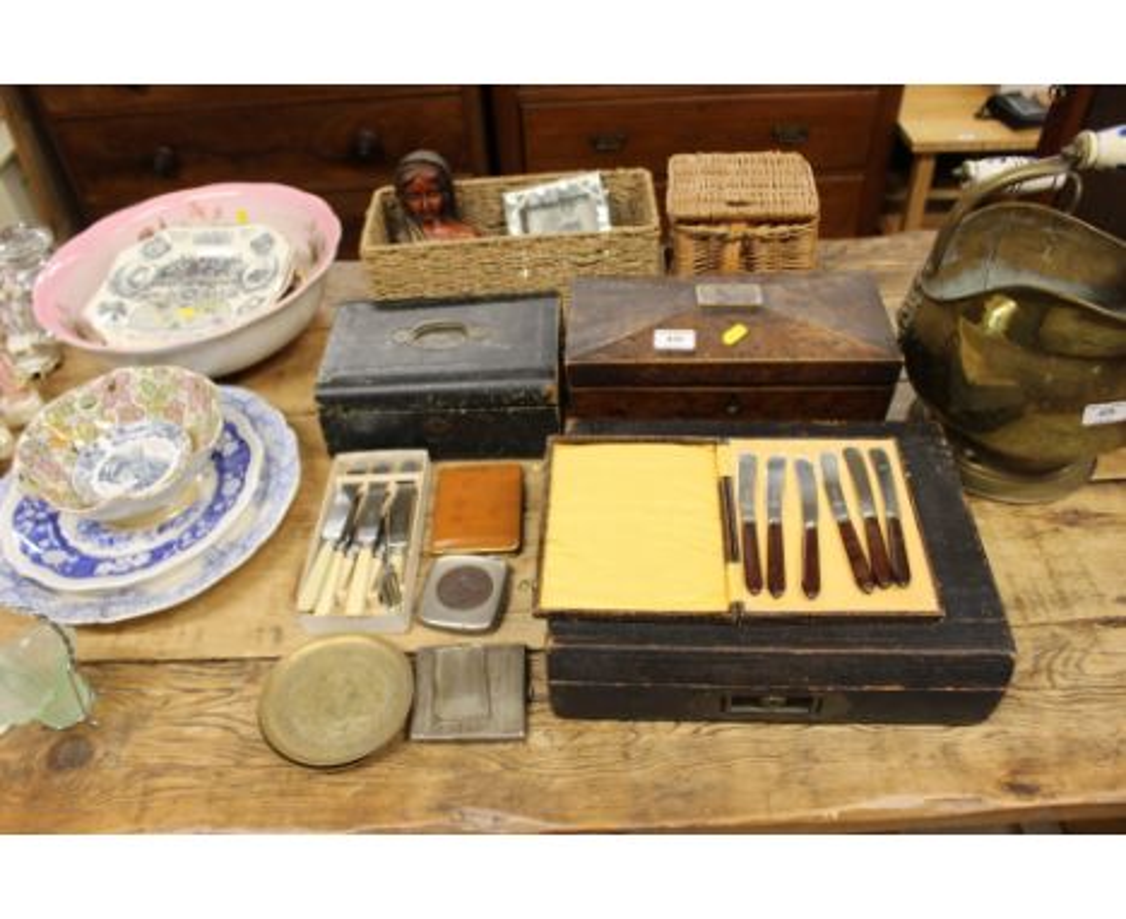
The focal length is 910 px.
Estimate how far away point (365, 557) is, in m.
1.03
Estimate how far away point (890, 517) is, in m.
0.91
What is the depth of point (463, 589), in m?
0.99
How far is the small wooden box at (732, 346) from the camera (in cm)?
105.9
